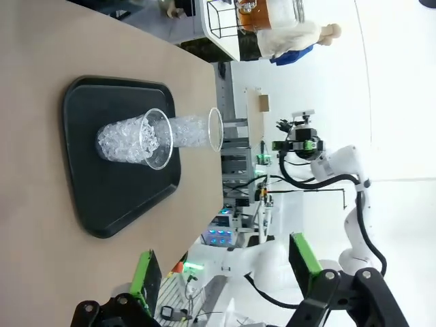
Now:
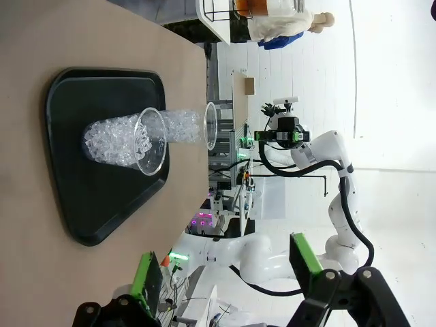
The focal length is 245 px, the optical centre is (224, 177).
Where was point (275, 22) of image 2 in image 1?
[284, 37]
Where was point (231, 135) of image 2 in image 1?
[248, 152]
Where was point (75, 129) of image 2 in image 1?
[90, 130]
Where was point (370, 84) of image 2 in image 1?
[383, 95]
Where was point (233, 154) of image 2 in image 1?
[250, 171]
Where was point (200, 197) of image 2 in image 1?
[214, 207]
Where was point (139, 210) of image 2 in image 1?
[151, 213]
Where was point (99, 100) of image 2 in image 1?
[112, 106]
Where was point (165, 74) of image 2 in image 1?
[174, 86]
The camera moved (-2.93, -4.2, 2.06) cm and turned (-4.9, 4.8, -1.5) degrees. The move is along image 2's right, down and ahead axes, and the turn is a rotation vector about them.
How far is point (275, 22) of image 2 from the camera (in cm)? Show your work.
Same point in image 1: (284, 37)
Lens distortion: too large to triangulate
Depth by eye ≈ 173.4 cm
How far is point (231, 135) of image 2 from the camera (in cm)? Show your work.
Same point in image 1: (248, 152)
Lens distortion: small
Without the rotation = (248, 152) rotated by (4.9, -4.8, 1.5) degrees = (228, 131)
Disparity in y = 131 - 135 = -4 px, too small to triangulate
Depth by eye ≈ 215.8 cm
